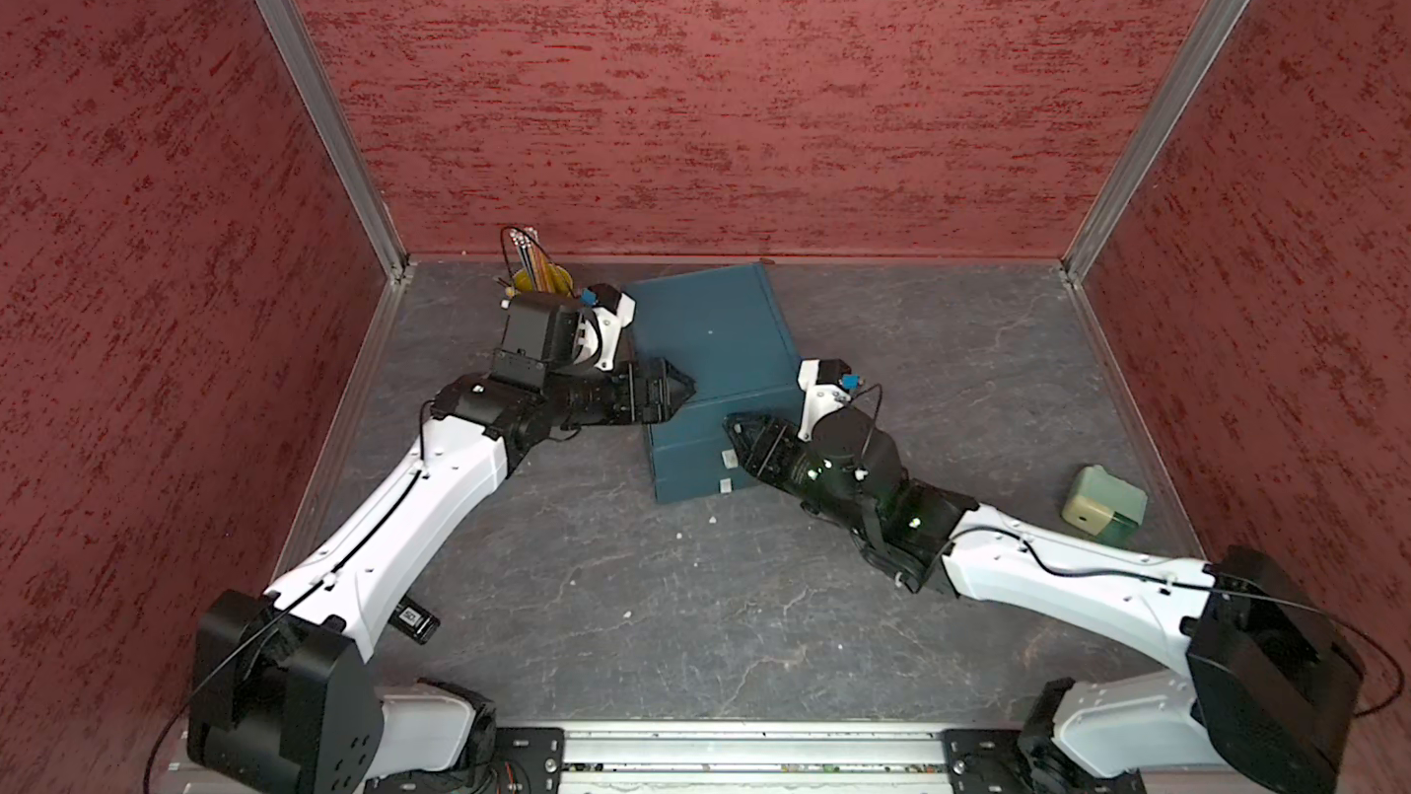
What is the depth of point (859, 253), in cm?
127.0
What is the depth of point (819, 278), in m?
1.223
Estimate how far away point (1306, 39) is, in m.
0.801
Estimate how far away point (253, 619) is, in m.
0.415
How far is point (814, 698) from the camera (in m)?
0.802
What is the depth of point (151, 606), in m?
0.725
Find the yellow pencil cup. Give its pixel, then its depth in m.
(552, 279), 1.067 m
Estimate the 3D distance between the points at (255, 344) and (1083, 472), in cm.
107.0
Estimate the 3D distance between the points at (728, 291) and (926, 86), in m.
0.427
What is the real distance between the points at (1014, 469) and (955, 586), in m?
0.463
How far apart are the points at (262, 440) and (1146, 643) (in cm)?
95.9
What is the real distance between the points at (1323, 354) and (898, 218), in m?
0.591
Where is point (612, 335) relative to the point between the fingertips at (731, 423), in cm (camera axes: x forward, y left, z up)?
-6.9, 12.5, 10.0
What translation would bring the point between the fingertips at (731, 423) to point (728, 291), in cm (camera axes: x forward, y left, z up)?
9.1, 0.0, 15.4
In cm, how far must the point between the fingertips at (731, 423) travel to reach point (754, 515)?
19.4
